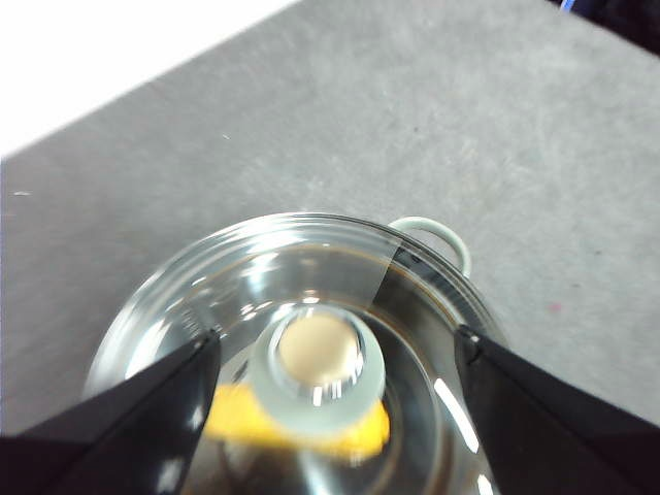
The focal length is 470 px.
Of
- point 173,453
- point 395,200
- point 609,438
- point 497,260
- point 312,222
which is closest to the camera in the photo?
point 609,438

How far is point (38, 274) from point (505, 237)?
46.4 cm

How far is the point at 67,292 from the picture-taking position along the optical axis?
43.6cm

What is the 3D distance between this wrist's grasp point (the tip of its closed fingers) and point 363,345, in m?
0.108

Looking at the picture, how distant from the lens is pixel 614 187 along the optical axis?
1.776ft

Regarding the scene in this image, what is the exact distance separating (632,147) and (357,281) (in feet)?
1.459

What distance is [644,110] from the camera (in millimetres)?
615

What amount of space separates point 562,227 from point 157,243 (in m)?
0.424

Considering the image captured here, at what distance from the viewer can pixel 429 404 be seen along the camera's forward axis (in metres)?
0.357

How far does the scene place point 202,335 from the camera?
123mm

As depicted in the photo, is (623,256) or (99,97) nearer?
(623,256)

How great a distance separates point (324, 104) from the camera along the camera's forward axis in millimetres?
591

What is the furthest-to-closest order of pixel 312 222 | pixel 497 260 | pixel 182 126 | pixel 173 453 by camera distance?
pixel 182 126, pixel 497 260, pixel 312 222, pixel 173 453

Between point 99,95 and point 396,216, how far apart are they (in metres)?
0.380

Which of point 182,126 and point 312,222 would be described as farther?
point 182,126

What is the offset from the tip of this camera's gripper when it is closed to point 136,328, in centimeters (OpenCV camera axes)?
(-11.9, 2.1, 14.6)

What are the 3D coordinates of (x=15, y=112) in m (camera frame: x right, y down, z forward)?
(-0.340, -0.143, 0.496)

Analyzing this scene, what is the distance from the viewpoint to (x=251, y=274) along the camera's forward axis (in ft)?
1.053

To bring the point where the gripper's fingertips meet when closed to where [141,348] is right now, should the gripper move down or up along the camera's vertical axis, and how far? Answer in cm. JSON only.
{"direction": "down", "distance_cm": 3.2}

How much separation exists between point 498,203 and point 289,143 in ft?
0.817

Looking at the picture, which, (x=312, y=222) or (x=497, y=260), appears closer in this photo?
(x=312, y=222)

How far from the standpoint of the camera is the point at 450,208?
20.21 inches

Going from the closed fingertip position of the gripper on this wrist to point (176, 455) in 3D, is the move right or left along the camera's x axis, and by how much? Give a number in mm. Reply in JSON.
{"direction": "left", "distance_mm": 35}

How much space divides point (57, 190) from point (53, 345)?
177mm

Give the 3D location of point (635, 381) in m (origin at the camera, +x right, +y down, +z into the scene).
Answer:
(0.267, 0.119, 0.421)

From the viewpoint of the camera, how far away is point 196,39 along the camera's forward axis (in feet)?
2.030

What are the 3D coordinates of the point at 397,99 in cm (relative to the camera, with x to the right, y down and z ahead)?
(7.7, -19.2, 60.4)
